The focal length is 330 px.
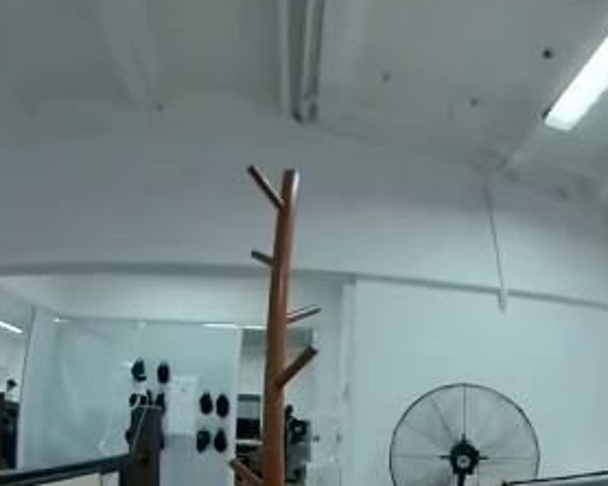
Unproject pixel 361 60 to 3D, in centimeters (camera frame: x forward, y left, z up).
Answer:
(233.3, -34.5, 130.1)

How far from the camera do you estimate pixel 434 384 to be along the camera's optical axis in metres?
1.76

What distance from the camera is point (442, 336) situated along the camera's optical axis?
1909 millimetres

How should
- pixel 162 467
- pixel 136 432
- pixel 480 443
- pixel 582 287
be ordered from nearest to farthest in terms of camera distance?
pixel 480 443 → pixel 136 432 → pixel 582 287 → pixel 162 467

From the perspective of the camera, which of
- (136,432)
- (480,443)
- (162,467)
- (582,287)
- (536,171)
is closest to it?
(480,443)

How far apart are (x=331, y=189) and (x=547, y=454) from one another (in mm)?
2409

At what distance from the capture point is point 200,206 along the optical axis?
2.39 metres

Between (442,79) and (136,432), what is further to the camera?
(442,79)

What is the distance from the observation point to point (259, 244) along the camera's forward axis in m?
2.23

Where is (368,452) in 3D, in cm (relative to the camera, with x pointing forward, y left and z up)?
(158.2, -32.2, -116.4)

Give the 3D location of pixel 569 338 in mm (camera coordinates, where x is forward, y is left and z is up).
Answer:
(1871, -1954, -596)

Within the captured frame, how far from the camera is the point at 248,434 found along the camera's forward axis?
6.75m

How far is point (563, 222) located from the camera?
232.4cm

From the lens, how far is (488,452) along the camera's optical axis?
124.8 centimetres

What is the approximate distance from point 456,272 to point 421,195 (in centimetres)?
64.9

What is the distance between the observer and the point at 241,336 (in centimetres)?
396.6

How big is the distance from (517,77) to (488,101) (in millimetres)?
285

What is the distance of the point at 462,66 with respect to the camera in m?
2.16

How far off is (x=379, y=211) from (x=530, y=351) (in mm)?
1466

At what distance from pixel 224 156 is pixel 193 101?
69.4cm

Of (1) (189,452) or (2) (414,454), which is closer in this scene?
(2) (414,454)

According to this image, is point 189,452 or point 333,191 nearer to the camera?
point 333,191

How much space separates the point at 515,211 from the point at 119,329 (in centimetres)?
456.0
